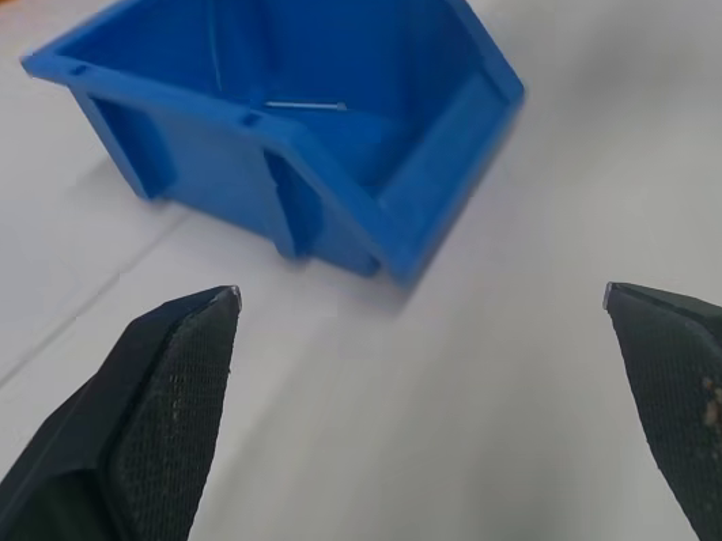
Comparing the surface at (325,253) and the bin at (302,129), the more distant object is the surface at (325,253).
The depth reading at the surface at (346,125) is 30cm.
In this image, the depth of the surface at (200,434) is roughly 8cm.
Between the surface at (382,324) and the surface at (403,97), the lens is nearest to the surface at (382,324).
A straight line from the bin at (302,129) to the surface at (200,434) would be 12cm long.
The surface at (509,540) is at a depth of 16cm.
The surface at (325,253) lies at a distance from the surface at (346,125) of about 10cm.
